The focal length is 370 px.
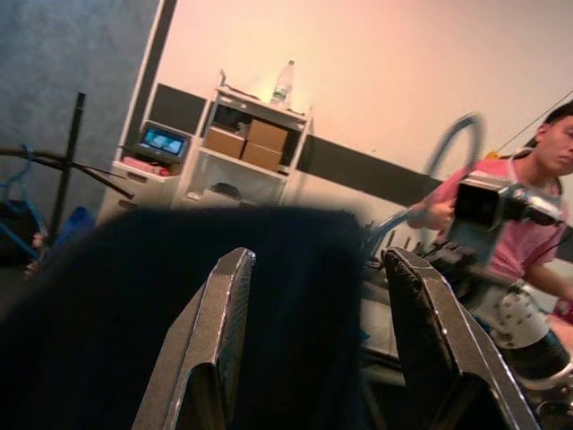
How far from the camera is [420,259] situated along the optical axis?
0.312 feet

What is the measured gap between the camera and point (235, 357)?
0.079 m

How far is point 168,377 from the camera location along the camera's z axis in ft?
0.205

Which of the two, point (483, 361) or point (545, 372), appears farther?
point (545, 372)

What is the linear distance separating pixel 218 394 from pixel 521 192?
31.4 centimetres

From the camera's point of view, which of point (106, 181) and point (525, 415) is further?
point (106, 181)

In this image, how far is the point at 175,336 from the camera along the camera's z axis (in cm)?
7.1

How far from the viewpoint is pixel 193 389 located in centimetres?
6.3

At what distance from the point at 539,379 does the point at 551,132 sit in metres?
0.869

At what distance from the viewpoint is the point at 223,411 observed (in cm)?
7.1

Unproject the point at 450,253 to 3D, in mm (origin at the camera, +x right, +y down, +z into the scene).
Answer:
(141, 34, 314)

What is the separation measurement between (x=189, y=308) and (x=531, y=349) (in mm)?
383

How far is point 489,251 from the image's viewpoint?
0.315m

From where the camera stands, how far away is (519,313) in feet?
1.090

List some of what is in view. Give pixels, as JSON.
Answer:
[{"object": "person", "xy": [512, 248]}]

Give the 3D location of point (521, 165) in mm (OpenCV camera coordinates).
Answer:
(651, -139, 1002)
